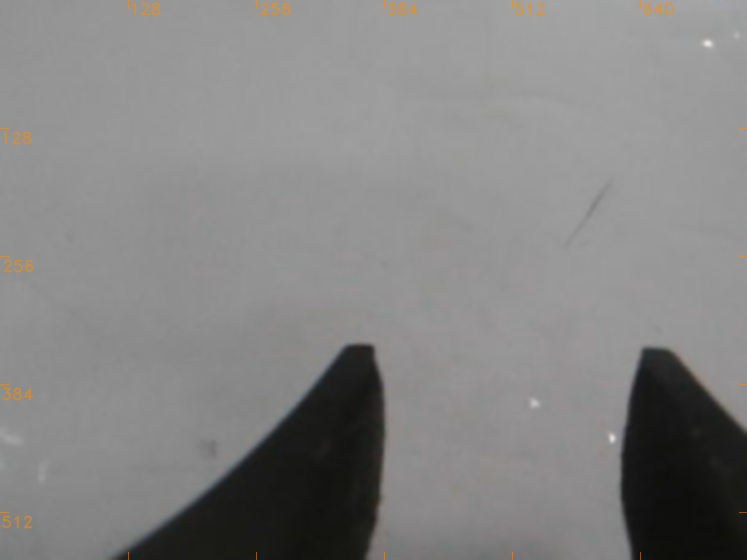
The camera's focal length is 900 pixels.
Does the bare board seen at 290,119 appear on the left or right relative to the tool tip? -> left
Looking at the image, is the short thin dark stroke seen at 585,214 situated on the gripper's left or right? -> right
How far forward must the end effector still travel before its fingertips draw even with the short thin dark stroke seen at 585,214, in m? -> 0.067
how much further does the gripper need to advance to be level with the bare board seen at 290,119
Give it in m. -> 0.076
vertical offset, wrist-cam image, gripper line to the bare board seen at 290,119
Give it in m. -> up 0.015
